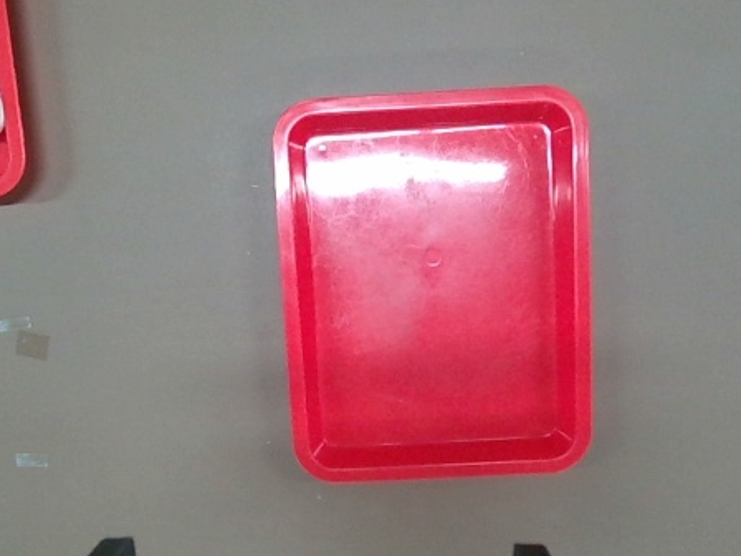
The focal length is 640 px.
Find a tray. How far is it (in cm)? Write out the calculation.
Position in the image: (432, 209)
Opposite edges: (428, 93), (447, 475)
Size in the image = √((447 - 428)² + (475 - 93)²) = 382 px
Physical size ≈ 32.6 cm
Distance from the camera = focal length · physical size / size in the image = 640 · 32.6 / 382 = 54.6 cm
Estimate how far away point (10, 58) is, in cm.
53.3
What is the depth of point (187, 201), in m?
0.573
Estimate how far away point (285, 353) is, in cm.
58.9
